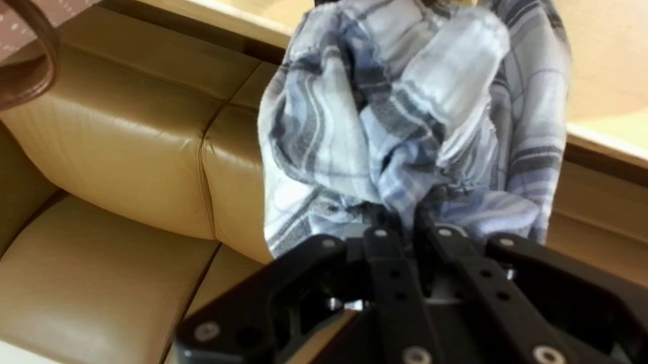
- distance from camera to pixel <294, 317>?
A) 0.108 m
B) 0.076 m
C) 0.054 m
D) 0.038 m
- A)
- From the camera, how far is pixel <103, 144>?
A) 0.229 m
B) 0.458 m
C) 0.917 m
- C)
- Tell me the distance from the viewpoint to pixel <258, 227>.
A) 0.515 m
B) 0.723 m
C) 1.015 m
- C)
